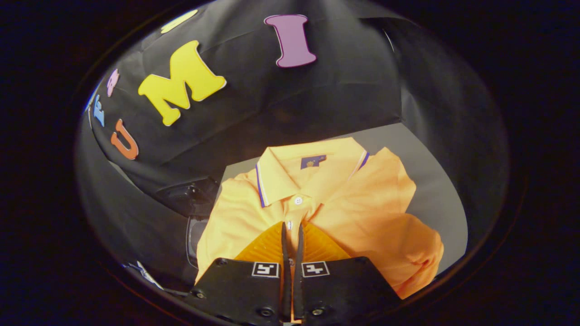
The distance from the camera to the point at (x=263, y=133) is 605 millimeters.
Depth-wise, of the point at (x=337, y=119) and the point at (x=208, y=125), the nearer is the point at (x=208, y=125).
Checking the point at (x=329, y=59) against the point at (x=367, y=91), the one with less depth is the point at (x=329, y=59).
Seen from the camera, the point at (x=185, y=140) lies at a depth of 525 millimeters.
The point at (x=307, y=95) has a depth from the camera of 493 millimeters.
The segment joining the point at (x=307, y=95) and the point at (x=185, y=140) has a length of 582 millimeters.
